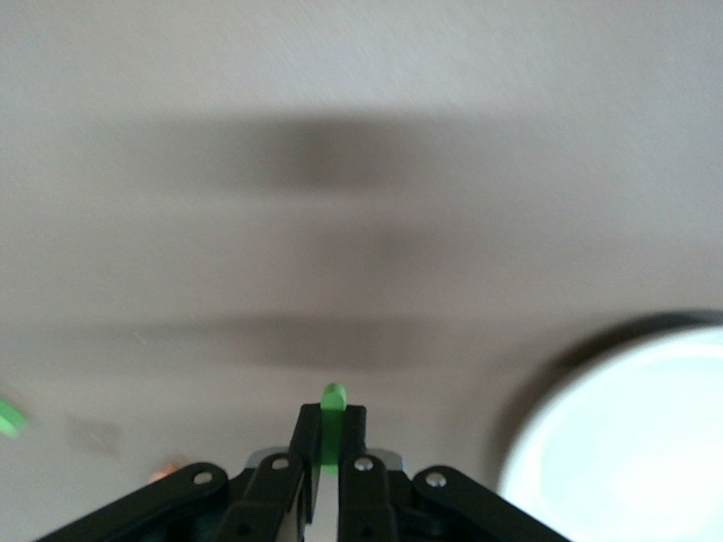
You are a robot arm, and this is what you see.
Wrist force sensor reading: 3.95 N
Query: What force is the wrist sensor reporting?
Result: 3.95 N
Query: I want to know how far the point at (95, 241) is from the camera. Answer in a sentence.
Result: The distance between the lens and the point at (95, 241) is 208 mm.
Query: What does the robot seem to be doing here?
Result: Possibly reaching for or placing a small object
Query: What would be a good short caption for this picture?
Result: Robot gripper above a pale surface
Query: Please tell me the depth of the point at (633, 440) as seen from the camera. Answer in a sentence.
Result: The camera is separated from the point at (633, 440) by 242 mm.
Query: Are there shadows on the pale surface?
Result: Yes, several soft ones
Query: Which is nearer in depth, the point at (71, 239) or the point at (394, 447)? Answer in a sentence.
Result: Of the point at (71, 239) and the point at (394, 447), nearest the camera position is the point at (71, 239).
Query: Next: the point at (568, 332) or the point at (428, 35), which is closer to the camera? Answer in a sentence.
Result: When the point at (568, 332) and the point at (428, 35) are compared by distance to the camera, the closer is the point at (428, 35).
